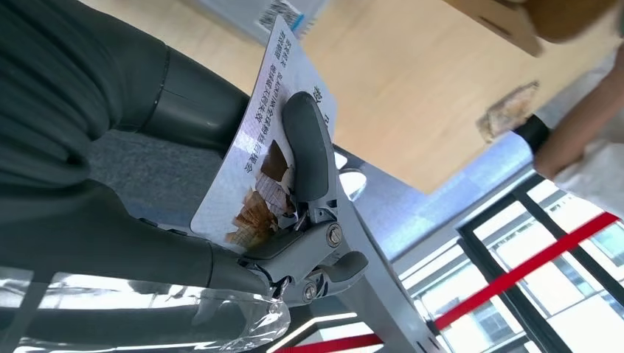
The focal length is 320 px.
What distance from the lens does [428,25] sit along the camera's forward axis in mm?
302

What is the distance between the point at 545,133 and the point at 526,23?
2.220 ft

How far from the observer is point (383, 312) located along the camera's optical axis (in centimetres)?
103.0

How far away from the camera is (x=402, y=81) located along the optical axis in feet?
1.112

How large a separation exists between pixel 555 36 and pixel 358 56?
6.52 inches

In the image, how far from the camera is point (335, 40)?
0.269m

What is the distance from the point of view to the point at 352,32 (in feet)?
0.887

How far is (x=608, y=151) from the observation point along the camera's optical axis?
2.003ft

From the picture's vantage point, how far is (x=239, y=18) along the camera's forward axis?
188mm

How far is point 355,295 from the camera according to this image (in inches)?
43.93

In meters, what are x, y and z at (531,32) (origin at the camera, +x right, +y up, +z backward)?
(0.107, 0.071, -0.154)

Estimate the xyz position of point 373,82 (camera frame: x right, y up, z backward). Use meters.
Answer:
(0.063, 0.095, -0.323)

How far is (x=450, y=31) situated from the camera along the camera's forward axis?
0.319 metres

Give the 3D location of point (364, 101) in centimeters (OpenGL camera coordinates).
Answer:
(5.6, 7.9, -33.6)
